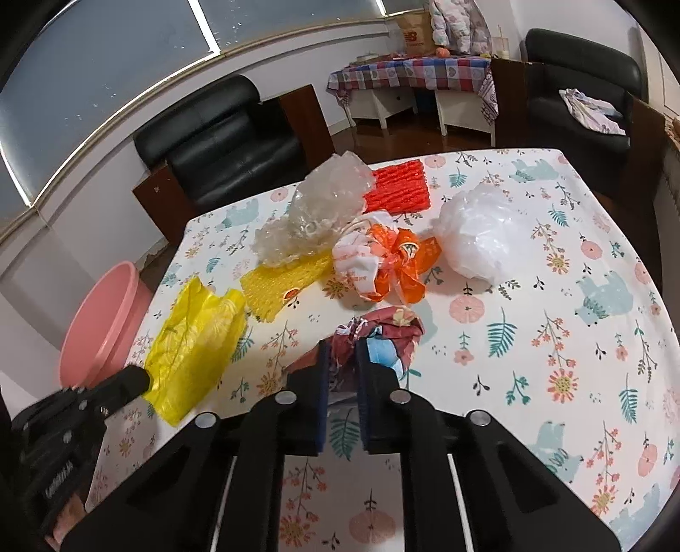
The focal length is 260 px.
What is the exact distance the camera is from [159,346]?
0.426 feet

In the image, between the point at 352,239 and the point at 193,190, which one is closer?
the point at 352,239

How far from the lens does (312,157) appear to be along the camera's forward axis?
1.163 metres

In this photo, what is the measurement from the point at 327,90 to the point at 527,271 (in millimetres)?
2174

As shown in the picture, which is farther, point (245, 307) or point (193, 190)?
point (193, 190)

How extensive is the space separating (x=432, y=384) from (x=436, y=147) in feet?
5.154

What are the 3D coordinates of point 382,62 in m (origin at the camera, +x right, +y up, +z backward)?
(0.271, 1.428, -1.262)

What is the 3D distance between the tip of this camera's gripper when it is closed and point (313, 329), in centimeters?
5.4

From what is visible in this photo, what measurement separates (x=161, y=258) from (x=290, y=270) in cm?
176.4

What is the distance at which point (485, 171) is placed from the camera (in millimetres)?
230

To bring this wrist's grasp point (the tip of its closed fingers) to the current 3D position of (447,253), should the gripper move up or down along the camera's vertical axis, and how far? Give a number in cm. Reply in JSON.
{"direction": "up", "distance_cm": 5.2}

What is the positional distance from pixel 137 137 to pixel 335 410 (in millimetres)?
1722

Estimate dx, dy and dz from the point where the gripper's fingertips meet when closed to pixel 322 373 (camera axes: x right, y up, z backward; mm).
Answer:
(-8, 1, 35)

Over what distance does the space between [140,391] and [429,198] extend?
26.4 centimetres

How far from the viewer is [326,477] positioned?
110 mm

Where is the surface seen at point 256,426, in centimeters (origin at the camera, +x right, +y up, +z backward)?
(-2.4, -4.2, -6.3)

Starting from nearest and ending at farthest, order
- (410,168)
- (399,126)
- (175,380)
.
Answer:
1. (175,380)
2. (410,168)
3. (399,126)

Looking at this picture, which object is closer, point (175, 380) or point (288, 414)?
point (288, 414)

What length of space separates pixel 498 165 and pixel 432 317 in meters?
0.200

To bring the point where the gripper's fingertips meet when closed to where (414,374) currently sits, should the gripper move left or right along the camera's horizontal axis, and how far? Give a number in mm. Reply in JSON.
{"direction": "right", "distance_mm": 40}

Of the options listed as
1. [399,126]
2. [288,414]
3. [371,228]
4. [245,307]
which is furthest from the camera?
[399,126]

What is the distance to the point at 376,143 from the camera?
1.588m

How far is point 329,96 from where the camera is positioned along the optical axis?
1739 mm

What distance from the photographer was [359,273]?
14.9cm

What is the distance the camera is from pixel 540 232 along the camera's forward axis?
167 millimetres

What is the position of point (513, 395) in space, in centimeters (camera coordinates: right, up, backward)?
(9.2, -6.2, -10.8)

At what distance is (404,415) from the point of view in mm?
71
